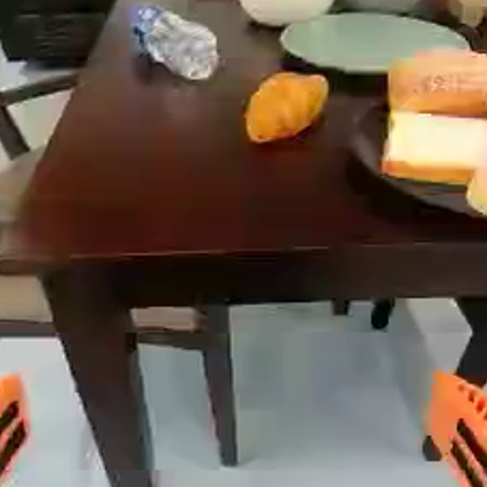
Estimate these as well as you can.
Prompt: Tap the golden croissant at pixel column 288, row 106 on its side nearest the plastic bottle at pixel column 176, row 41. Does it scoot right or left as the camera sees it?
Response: right

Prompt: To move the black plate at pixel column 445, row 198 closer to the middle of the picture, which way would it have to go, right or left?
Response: left

